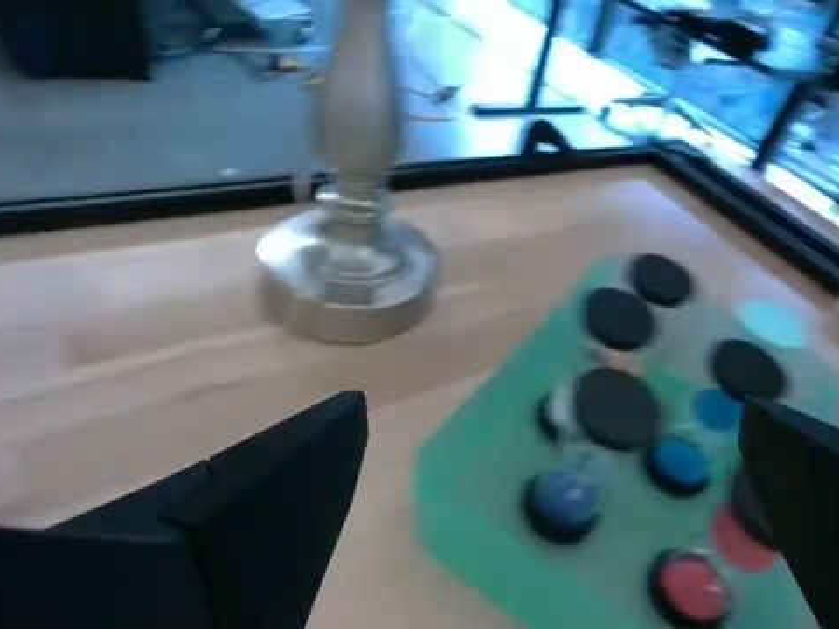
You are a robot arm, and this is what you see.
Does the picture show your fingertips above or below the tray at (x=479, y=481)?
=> above
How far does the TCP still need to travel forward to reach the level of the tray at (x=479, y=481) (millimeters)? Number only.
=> 187
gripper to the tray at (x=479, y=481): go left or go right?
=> left
